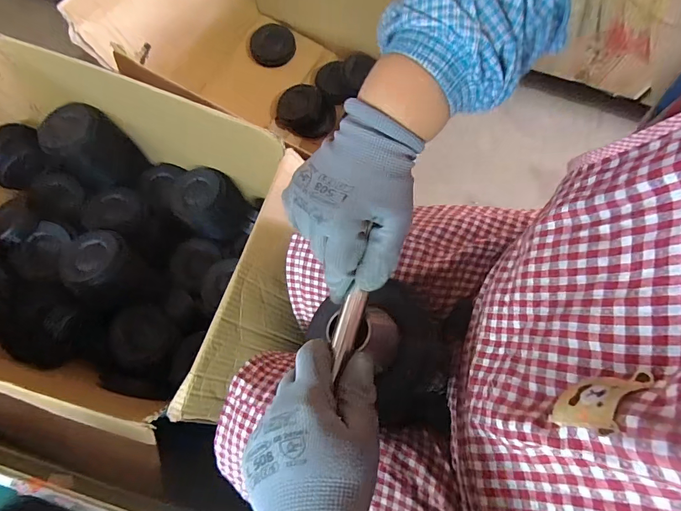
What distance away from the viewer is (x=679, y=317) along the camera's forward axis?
183 mm

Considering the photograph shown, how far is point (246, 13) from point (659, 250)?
3.681ft

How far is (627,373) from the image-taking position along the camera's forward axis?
7.62 inches

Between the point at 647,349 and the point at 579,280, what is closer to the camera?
the point at 647,349

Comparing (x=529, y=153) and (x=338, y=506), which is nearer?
(x=338, y=506)

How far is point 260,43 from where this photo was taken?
102.0 centimetres

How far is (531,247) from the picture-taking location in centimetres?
26.3

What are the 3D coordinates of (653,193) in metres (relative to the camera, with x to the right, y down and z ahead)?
(0.164, -0.033, 0.198)

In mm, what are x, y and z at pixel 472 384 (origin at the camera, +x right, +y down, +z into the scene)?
(94, 91, 269)

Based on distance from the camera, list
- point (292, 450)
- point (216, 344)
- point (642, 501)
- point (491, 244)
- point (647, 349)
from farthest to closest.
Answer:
point (216, 344), point (491, 244), point (292, 450), point (647, 349), point (642, 501)

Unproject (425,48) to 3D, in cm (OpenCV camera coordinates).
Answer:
(5.6, -13.7, 25.1)

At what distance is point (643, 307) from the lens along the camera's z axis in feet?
0.633

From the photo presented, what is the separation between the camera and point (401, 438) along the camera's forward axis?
0.362 meters

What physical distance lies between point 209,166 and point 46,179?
1.153 ft

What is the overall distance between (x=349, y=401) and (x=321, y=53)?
109.4 cm

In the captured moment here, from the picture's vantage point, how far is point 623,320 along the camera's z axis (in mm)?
199

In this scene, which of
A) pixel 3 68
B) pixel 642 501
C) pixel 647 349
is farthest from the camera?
pixel 3 68

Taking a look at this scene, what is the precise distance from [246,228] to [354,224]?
60.2cm

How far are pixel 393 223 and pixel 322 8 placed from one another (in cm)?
95.2

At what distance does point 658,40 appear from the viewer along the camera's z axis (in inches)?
8.83

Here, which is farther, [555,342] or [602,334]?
[555,342]

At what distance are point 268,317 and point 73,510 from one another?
309 millimetres

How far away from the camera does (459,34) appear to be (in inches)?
9.24
